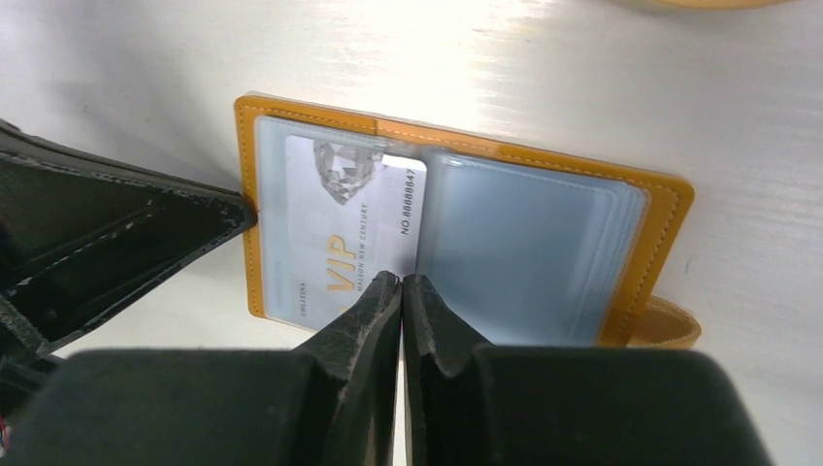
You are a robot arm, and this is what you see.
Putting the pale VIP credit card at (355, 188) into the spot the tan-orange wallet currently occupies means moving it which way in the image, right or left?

right

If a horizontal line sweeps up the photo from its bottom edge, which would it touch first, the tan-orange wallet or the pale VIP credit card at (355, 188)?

the tan-orange wallet

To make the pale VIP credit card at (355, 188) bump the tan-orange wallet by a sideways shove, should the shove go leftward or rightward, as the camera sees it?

rightward

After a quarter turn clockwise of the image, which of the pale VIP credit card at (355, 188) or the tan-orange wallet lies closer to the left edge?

the tan-orange wallet

